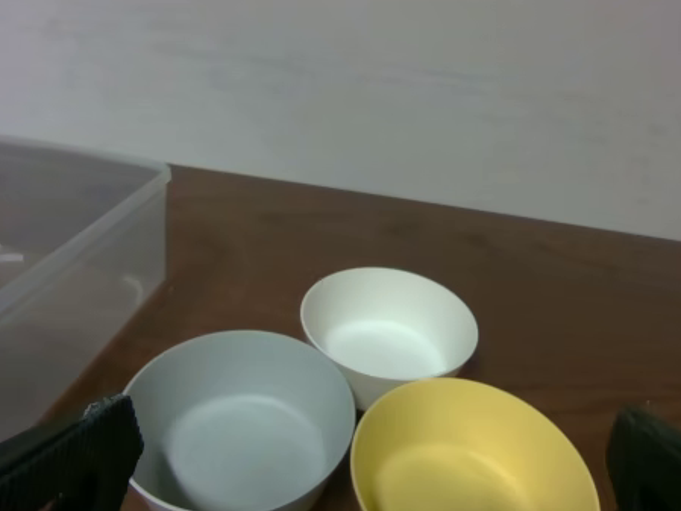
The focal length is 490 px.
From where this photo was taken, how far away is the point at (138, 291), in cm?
38.0 cm.
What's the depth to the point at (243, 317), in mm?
392 mm.
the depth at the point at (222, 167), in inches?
24.8 in.
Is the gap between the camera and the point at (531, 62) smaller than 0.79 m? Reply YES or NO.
YES.
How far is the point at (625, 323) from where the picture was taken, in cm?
42.8 cm.
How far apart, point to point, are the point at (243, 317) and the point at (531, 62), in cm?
39.7 cm.
